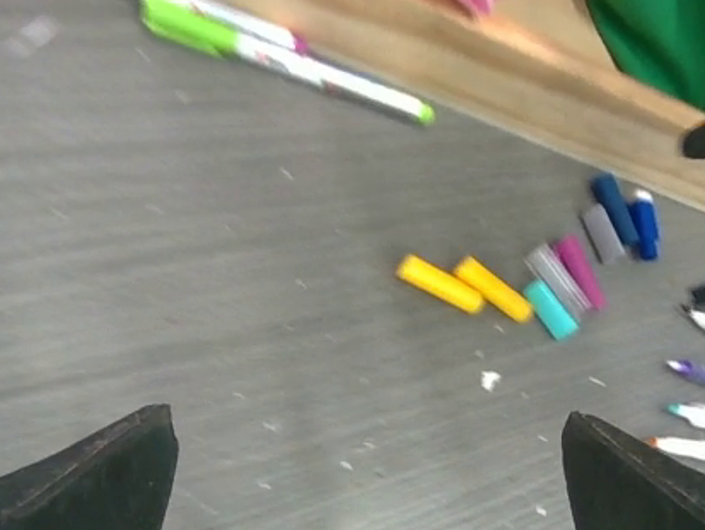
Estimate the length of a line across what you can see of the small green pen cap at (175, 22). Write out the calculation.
Physical size ≈ 4.0 cm
Edge pixels: (142, 10), (235, 45)
Apparent size = sqrt((235 - 142)^2 + (45 - 10)^2) = 99 px
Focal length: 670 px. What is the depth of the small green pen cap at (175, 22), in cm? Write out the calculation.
Distance from the camera = focal length * physical size / apparent size = 670 * 4.0 / 99 = 27.1 cm
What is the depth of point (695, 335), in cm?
37.8
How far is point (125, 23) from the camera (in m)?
0.286
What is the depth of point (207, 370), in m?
0.256
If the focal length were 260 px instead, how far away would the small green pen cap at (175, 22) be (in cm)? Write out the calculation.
Distance from the camera = focal length * physical size / apparent size = 260 * 4.0 / 99 = 10.5 cm
